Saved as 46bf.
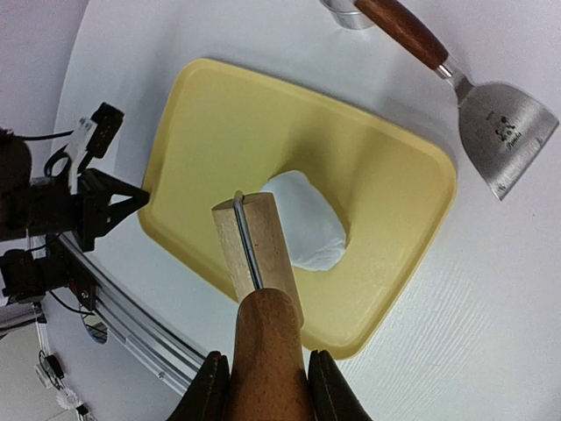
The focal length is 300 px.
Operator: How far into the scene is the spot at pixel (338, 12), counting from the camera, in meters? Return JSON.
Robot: {"estimate_m": 0.227}
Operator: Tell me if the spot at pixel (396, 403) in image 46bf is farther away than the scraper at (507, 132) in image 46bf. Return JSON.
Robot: {"estimate": true}
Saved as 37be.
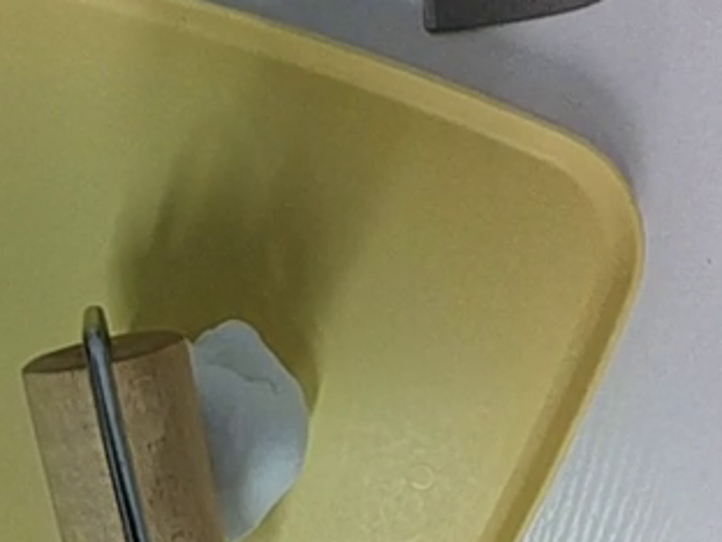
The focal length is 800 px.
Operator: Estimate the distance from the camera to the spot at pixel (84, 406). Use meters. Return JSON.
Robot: {"estimate_m": 0.157}
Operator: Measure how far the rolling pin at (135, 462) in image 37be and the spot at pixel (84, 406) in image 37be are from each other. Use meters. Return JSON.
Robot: {"estimate_m": 0.016}
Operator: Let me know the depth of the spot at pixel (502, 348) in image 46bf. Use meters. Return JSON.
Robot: {"estimate_m": 0.203}
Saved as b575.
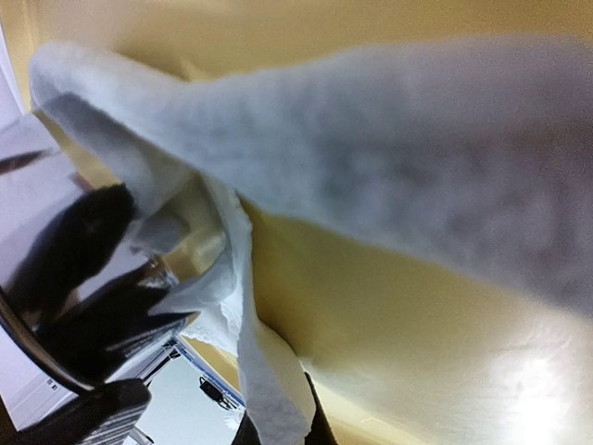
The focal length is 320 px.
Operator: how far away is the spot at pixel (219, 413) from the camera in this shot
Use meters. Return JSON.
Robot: {"estimate_m": 0.841}
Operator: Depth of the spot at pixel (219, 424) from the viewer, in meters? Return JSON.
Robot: {"estimate_m": 0.832}
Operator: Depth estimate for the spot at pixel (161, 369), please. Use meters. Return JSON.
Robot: {"estimate_m": 0.741}
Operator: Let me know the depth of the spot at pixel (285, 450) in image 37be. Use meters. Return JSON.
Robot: {"estimate_m": 0.214}
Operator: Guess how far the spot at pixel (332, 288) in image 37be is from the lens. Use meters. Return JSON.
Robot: {"estimate_m": 0.236}
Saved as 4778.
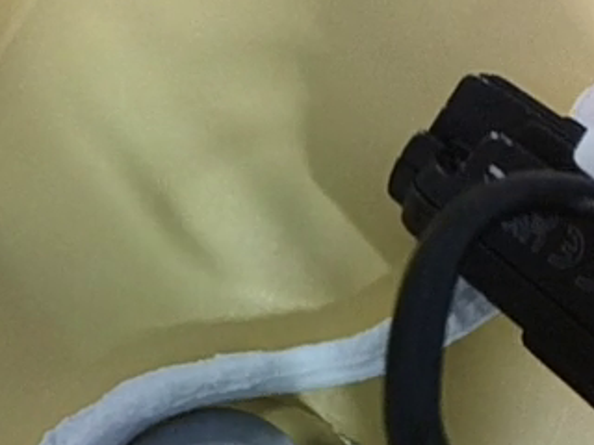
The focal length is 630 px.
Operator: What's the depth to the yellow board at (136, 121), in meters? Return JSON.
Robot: {"estimate_m": 0.110}
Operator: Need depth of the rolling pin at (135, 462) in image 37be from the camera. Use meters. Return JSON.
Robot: {"estimate_m": 0.156}
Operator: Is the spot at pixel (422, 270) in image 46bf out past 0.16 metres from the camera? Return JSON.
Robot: {"estimate": true}
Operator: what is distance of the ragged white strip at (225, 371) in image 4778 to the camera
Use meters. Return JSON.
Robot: {"estimate_m": 0.113}
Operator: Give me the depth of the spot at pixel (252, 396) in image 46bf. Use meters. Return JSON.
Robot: {"estimate_m": 0.070}
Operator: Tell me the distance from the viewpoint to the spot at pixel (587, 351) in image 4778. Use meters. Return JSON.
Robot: {"estimate_m": 0.076}
